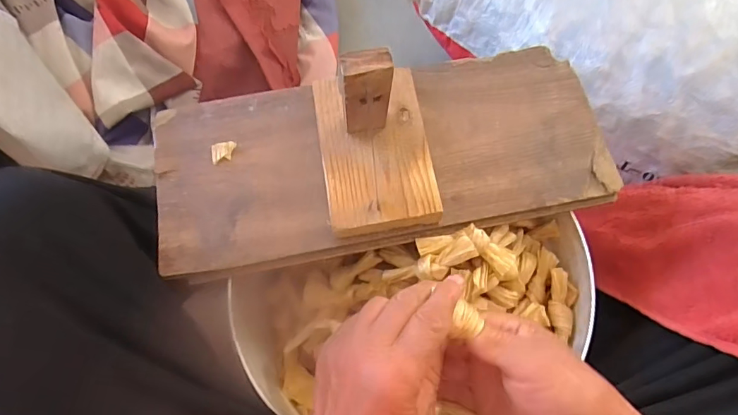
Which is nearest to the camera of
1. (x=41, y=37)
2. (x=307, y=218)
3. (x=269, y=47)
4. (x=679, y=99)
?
(x=307, y=218)

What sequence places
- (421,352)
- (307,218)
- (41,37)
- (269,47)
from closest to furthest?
1. (421,352)
2. (307,218)
3. (41,37)
4. (269,47)

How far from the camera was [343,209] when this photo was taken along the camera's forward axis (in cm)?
37.3

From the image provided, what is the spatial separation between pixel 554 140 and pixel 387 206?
16.6cm

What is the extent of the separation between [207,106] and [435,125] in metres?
0.209

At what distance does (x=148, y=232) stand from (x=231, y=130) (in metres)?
0.113

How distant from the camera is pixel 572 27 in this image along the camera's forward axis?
1.854ft

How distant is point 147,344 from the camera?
30.5cm

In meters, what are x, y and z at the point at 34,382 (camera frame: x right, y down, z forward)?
(-0.197, 0.103, 0.276)

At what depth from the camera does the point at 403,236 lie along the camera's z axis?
1.286 ft

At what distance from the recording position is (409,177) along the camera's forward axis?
384 millimetres

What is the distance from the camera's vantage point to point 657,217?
0.454 metres

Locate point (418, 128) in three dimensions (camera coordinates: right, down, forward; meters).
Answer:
(0.042, -0.067, 0.399)

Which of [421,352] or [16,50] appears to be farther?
[16,50]

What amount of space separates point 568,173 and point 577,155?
20 mm

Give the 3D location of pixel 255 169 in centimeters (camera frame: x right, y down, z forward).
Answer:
(-9.9, -3.3, 41.0)

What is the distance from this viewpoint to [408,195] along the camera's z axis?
0.378 meters

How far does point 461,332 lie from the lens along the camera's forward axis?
28.8 centimetres

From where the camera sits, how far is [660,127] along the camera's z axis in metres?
0.529

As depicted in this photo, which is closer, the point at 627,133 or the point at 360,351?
the point at 360,351

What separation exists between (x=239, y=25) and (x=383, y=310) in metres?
0.595

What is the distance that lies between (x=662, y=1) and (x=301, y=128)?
437 millimetres
